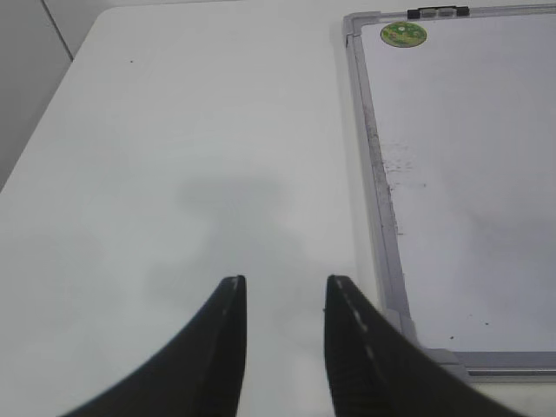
Q1. I want to know how far the board at (x=469, y=174) is from the camera. I need it in millimetres. Format: JSON
A1. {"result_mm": 394}

Q2. How far is the spot at (x=519, y=36) from where the picture was taken (millimetres)? Format: JSON
A2. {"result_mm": 527}

Q3. camera to the spot at (x=281, y=260) distance pls
I need it in millimetres. Format: JSON
A3. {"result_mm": 352}

Q4. From where this photo was taken, how far away is the spot at (x=396, y=150) (millimetres)? Format: JSON
A4. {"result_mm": 419}

Q5. What's the distance from my viewpoint to the spot at (x=361, y=31) (millimetres)? Format: JSON
A5. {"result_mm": 559}

Q6. How far does the spot at (x=406, y=240) lie from the point of view of this shot (millimetres)? Format: JSON
A6. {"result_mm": 353}

